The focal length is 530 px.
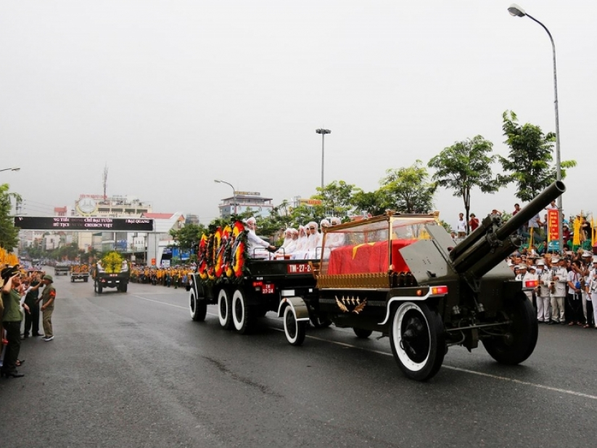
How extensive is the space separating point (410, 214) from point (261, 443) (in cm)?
492

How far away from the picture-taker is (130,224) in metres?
61.7

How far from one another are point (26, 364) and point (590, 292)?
40.6ft

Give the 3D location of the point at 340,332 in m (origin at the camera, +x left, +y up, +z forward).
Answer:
(-0.98, -2.54, 12.34)

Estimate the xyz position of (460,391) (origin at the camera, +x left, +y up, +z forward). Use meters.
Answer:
(-1.99, -2.05, 6.47)

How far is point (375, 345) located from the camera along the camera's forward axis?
1011 cm

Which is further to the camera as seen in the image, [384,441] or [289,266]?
[289,266]

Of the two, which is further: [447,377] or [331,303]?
[331,303]

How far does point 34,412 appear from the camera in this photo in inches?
246

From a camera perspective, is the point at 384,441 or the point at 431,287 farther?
the point at 431,287

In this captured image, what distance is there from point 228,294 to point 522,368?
7682 millimetres

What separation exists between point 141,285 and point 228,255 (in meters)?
34.8

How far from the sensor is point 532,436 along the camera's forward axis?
476 cm

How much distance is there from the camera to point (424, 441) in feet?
15.6

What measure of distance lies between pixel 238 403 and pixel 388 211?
152 inches

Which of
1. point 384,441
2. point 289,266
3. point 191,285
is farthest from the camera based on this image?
point 191,285

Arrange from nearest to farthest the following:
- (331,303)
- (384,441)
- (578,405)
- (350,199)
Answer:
(384,441) < (578,405) < (331,303) < (350,199)

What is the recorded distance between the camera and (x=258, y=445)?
190 inches

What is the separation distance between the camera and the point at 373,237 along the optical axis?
344 inches

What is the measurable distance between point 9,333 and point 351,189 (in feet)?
88.9

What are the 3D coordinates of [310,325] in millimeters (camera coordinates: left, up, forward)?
(-294, -2555, 13341)

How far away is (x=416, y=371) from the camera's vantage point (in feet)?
23.2

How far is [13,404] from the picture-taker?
260 inches
